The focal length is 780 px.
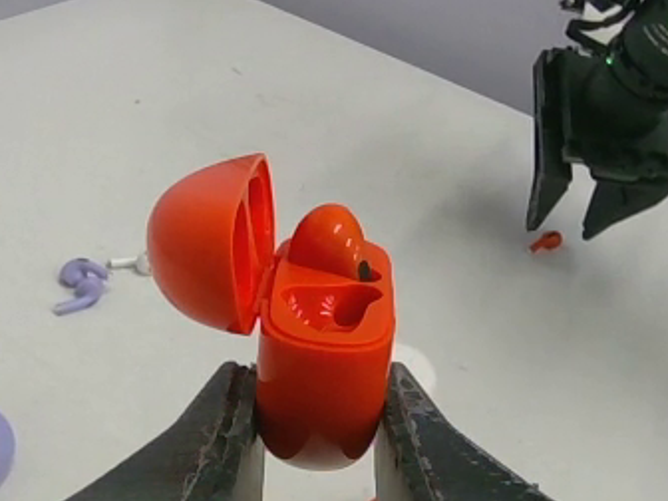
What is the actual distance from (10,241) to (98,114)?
0.173 metres

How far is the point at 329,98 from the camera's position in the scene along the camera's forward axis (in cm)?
72.7

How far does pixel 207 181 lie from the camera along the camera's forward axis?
0.120 meters

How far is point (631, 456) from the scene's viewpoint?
17.57 inches

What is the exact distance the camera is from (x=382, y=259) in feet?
0.455

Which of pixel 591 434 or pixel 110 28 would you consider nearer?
pixel 591 434

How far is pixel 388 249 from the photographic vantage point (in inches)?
21.96

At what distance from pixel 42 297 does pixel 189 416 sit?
374 millimetres

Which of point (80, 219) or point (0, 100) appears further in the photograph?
point (0, 100)

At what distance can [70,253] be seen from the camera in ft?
1.605

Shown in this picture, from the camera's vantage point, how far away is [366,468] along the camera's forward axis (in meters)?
0.402

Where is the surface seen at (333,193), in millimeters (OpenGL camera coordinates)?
(-1, 43, -600)

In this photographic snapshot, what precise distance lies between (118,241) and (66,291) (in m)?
0.058

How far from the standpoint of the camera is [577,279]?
22.61 inches

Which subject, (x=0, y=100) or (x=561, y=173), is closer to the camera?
(x=561, y=173)

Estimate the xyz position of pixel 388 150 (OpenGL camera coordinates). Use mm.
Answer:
(46, 85, -673)

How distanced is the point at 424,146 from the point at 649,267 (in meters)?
0.212

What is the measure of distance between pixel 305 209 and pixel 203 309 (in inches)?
18.36

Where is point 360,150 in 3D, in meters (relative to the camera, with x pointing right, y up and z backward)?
(0.022, 0.084, -0.664)

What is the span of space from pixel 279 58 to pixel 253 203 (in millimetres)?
670

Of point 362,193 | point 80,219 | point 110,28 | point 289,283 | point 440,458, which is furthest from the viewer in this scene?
point 110,28

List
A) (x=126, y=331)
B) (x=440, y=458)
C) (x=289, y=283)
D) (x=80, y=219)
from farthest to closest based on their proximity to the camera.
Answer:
(x=80, y=219) → (x=126, y=331) → (x=289, y=283) → (x=440, y=458)

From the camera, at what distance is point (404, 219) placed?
1.942 feet
